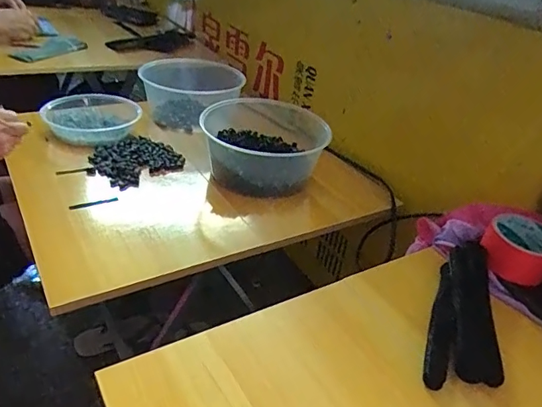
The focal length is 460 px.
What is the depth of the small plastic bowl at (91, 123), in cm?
92.1
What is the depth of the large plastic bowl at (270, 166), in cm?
84.9
